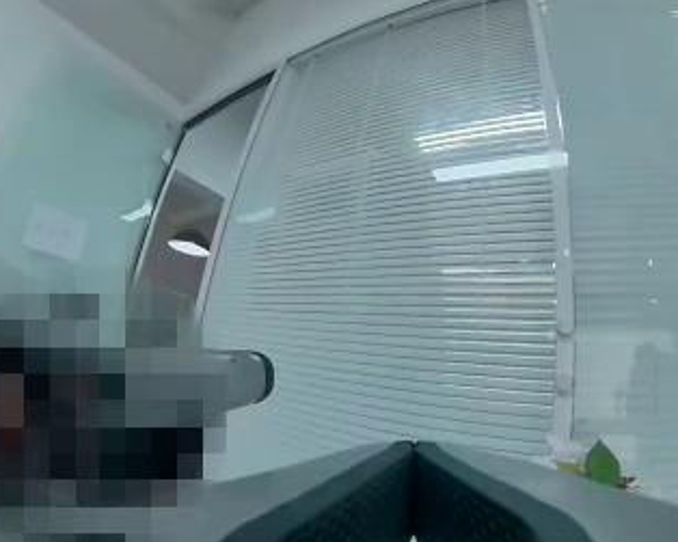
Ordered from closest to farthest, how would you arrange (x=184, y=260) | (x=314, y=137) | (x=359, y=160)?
(x=359, y=160) → (x=314, y=137) → (x=184, y=260)

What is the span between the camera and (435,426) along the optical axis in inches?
21.88

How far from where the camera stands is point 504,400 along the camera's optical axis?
494 mm

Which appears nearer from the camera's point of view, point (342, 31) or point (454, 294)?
point (454, 294)

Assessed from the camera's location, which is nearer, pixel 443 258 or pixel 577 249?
pixel 577 249

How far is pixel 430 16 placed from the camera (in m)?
1.00

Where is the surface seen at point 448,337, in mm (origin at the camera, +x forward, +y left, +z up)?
(598, -209, -132)

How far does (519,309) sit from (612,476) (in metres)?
0.34

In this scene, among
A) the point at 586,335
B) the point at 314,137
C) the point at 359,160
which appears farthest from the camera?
the point at 314,137

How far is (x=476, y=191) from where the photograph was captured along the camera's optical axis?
66.2 cm

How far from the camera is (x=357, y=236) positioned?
2.696 feet

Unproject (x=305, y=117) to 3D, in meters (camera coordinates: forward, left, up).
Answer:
(1.166, 0.139, 0.561)

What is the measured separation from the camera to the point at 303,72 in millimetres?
1328

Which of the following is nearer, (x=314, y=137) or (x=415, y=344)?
(x=415, y=344)

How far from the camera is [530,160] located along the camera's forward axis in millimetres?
604

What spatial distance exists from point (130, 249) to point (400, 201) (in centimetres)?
161.8

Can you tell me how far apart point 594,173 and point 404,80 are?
667 millimetres

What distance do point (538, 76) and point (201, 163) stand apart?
68.42 inches

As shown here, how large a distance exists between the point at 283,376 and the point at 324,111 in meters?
0.88

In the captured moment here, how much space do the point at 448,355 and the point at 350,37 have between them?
1.30m

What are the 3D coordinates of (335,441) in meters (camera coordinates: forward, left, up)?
(0.670, 0.020, -0.373)

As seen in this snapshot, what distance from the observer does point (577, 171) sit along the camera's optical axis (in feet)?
1.72

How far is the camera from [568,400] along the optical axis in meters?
0.41
